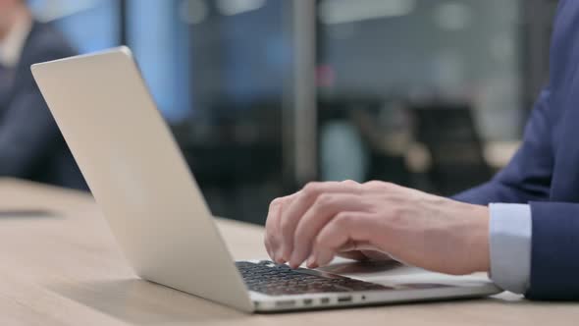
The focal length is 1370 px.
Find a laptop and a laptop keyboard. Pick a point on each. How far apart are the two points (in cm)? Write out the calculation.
Laptop: at (181, 208), depth ≈ 98.3 cm
Laptop keyboard: at (296, 280), depth ≈ 107.2 cm
Difference across the image ≈ 10.3 cm
Depth difference = 107.2 - 98.3 = 8.9 cm
Straight-line distance = √(difference across the image² + depth difference²) = √(10.3² + 8.9²) = 13.6 cm
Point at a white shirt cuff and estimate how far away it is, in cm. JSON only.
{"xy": [510, 245], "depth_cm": 105.4}
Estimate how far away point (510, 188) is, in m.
1.454
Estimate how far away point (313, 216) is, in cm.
104.4
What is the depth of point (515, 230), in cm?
105.4
